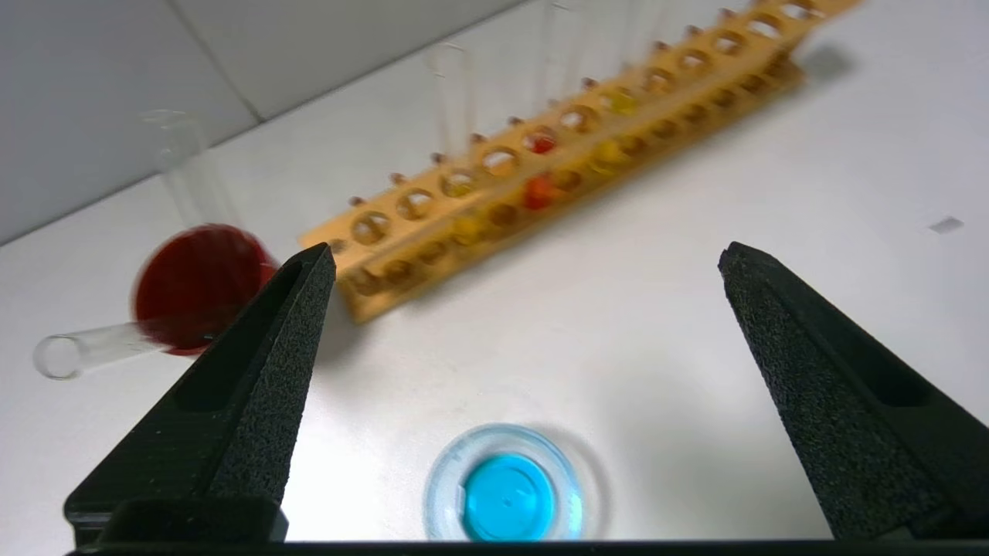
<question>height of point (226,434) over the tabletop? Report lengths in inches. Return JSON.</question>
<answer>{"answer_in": 10.9}</answer>
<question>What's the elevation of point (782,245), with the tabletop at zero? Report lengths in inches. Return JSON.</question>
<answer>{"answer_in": 0.0}</answer>
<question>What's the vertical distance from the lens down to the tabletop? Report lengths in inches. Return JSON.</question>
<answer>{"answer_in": 13.6}</answer>
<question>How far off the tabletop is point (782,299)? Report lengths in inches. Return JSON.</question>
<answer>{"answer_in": 10.0}</answer>
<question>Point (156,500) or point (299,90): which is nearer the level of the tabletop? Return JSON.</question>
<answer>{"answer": "point (299,90)"}</answer>
